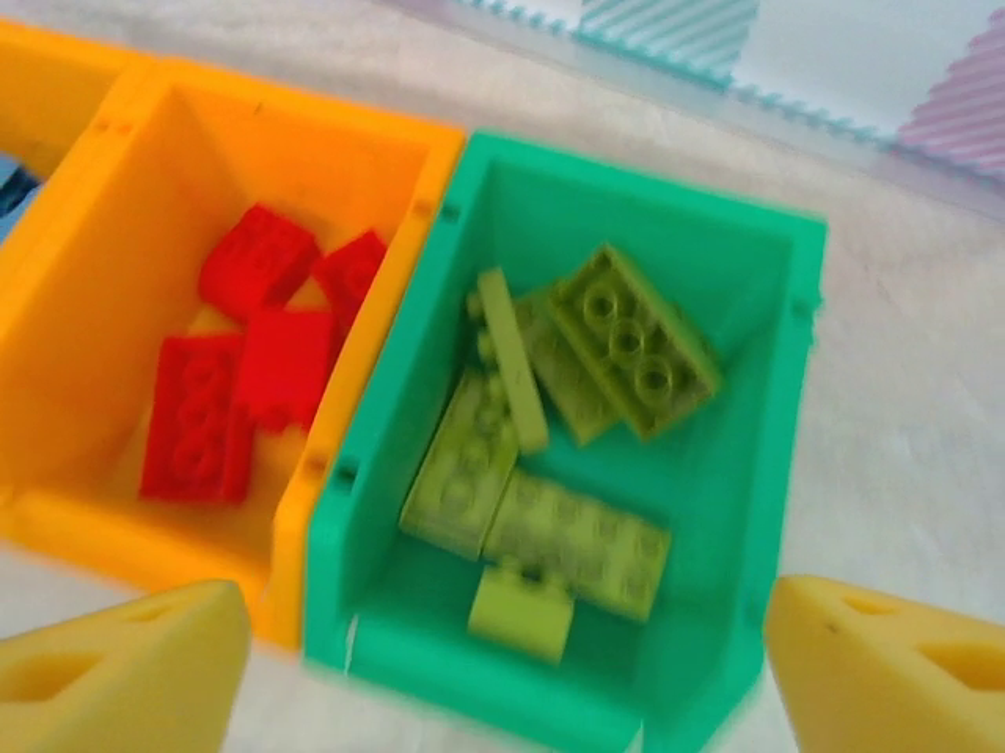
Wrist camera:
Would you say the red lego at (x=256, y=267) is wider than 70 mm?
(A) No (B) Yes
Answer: (A) No
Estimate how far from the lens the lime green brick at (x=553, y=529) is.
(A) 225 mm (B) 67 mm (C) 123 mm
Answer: (A) 225 mm
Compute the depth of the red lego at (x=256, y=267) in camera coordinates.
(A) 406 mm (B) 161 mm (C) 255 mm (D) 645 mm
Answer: (C) 255 mm
